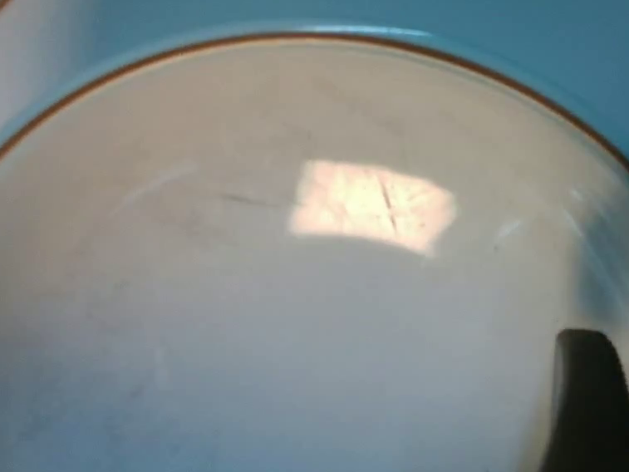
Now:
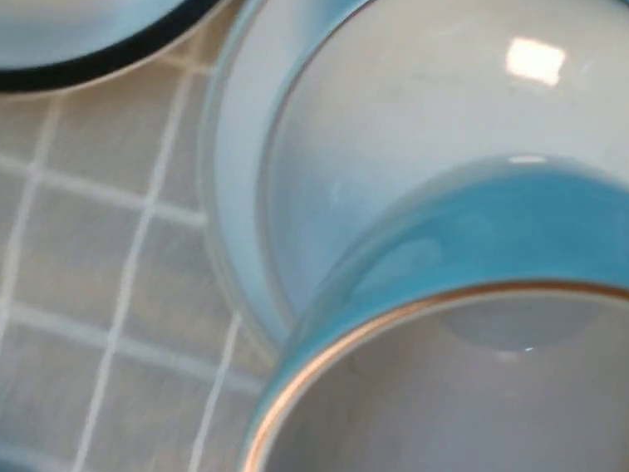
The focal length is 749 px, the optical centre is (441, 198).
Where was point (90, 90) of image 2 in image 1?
out of view
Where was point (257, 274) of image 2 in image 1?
out of view
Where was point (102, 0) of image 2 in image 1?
out of view
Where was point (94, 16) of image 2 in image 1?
out of view
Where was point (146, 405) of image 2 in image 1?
out of view
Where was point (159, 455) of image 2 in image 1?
out of view
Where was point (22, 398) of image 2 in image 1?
out of view
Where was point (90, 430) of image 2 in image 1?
out of view
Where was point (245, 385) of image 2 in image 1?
out of view
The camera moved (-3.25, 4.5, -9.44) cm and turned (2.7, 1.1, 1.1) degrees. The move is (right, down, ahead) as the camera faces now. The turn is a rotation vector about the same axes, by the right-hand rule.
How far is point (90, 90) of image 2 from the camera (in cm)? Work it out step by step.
In image 1: out of view, so can't triangulate
Depth by eye ≈ 24.7 cm
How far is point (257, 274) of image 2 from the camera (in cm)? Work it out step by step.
In image 1: out of view, so can't triangulate
Depth by eye ≈ 23.4 cm
